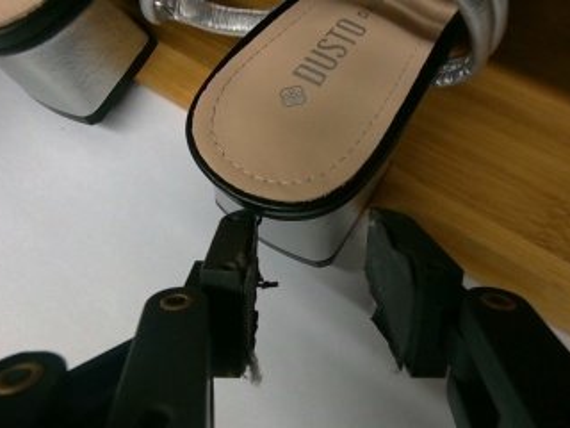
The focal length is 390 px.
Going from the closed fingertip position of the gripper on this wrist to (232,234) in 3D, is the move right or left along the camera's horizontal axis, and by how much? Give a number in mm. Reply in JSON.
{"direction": "left", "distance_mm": 19}

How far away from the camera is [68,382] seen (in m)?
0.06

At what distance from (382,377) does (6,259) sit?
0.555ft

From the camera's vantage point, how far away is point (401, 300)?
0.266ft

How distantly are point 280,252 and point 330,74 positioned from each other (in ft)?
0.23

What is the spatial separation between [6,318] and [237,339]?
0.15 m

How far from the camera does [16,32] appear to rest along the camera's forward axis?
119 mm

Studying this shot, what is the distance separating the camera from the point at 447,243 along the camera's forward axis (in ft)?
0.47

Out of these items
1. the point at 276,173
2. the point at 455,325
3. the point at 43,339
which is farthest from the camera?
the point at 43,339

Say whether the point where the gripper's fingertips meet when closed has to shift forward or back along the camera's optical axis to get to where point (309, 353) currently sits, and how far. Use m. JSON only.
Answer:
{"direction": "forward", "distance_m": 0.034}

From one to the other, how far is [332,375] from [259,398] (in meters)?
0.03

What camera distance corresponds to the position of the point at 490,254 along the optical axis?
5.43 inches

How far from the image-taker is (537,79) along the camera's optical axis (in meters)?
0.15

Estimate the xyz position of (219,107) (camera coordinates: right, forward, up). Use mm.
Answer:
(-20, 116, 32)

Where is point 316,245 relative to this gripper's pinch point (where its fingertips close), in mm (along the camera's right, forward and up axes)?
(3, 13, -4)

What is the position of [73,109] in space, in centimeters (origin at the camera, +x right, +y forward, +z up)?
(-8.6, 15.6, 4.3)

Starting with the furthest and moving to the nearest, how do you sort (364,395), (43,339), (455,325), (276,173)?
1. (43,339)
2. (364,395)
3. (276,173)
4. (455,325)

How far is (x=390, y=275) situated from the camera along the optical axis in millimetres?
87

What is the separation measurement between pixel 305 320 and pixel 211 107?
8.6 centimetres

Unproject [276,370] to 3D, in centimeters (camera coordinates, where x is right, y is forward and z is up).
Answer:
(-0.3, 14.7, -5.9)

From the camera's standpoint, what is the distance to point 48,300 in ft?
0.54

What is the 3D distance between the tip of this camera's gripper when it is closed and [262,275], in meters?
0.05

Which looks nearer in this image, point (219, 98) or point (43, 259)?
point (219, 98)

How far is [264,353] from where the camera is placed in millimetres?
149

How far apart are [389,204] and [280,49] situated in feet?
0.23

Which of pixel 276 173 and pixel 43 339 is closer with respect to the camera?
pixel 276 173

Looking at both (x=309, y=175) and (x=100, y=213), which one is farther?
(x=100, y=213)
